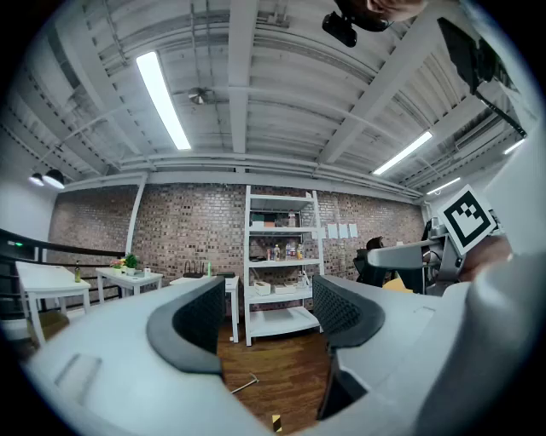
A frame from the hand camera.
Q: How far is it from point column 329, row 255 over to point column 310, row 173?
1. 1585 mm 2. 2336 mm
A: 1
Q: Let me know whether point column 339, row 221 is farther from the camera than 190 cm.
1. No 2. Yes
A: 2
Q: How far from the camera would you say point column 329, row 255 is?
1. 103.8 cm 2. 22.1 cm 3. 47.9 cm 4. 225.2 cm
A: 4
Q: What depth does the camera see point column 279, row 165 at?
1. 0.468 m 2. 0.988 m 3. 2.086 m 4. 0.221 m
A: 3
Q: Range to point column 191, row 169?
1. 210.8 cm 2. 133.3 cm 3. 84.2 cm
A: 1
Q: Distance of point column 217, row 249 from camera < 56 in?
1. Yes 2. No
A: 2
